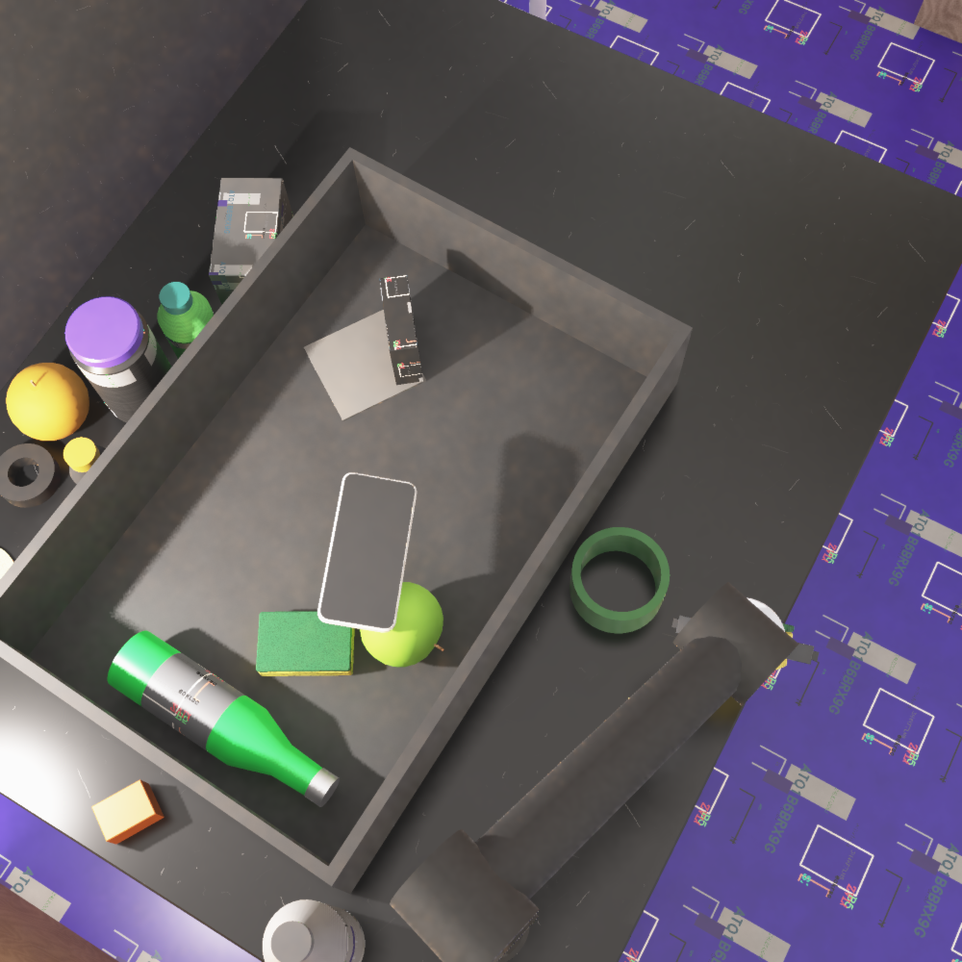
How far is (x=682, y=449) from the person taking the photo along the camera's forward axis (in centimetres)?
123.3

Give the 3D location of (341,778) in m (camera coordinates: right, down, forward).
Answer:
(-0.129, 0.276, 1.116)

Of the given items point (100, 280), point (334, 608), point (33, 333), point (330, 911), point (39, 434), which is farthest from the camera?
point (33, 333)

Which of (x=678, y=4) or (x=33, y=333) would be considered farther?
(x=678, y=4)

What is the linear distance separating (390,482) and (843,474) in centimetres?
46.1

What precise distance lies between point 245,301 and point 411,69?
1.365 feet

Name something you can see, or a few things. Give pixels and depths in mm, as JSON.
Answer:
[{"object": "bottle", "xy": [214, 715], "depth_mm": 1081}, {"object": "block", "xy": [127, 812], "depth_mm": 1083}]

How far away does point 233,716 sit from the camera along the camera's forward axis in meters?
1.081

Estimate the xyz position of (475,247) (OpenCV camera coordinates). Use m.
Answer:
(-0.005, -0.240, 1.239)

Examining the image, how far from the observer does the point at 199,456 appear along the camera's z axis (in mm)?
1241

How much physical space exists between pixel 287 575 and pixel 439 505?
0.546 ft

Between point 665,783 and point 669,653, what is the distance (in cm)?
12.2

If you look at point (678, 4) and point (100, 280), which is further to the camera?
point (678, 4)

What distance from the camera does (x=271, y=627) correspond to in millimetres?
1146

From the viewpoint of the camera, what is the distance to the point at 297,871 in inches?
42.91

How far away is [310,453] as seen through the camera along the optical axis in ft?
4.064

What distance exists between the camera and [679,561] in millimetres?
1189

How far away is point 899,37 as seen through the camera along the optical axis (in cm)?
239.1
